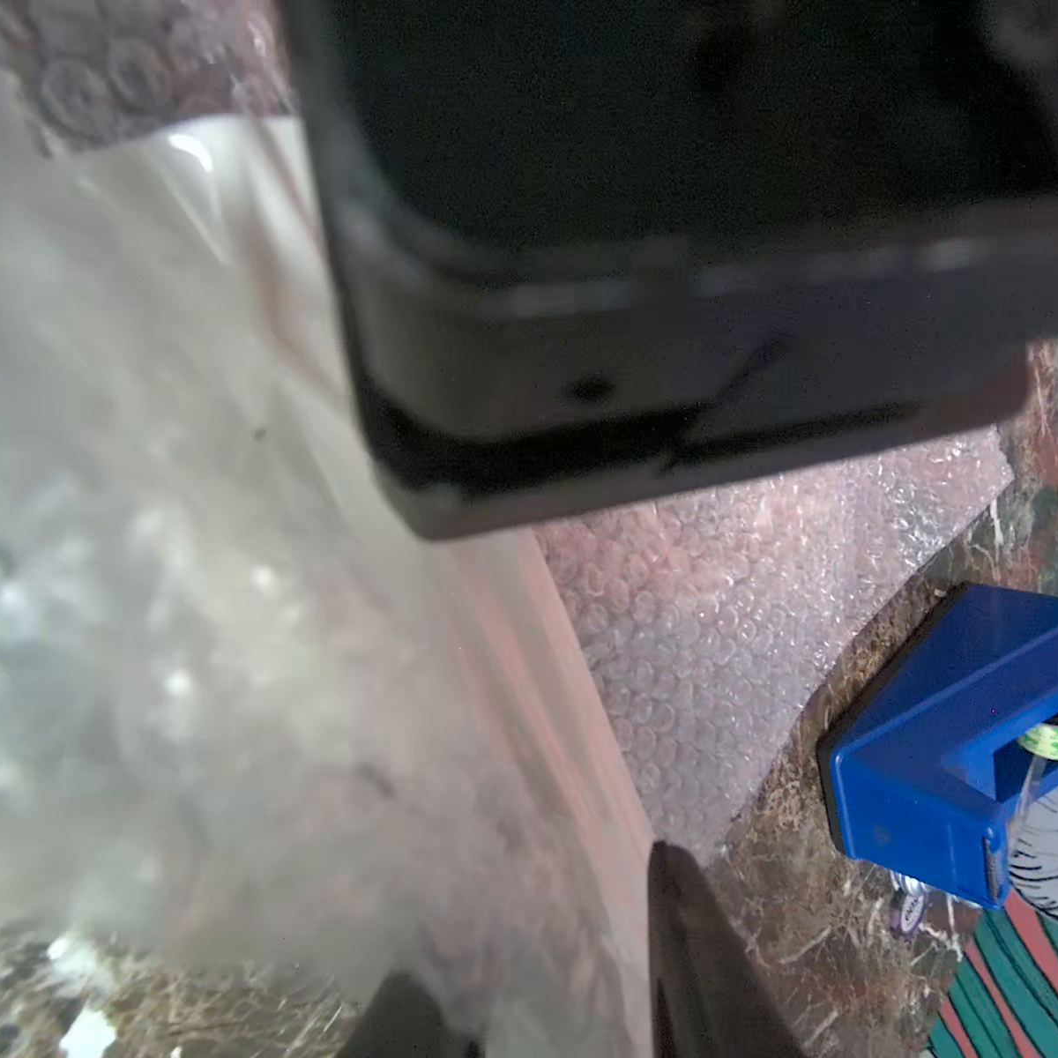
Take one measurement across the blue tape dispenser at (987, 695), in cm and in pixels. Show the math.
True span: about 15.0 cm
Opposite edges: (885, 868), (1047, 596)
Span in pixels = sqrt((1047 - 885)^2 + (868 - 596)^2) = 317 px
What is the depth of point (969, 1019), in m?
0.438
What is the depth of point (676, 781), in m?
0.207
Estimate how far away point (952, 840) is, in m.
0.229
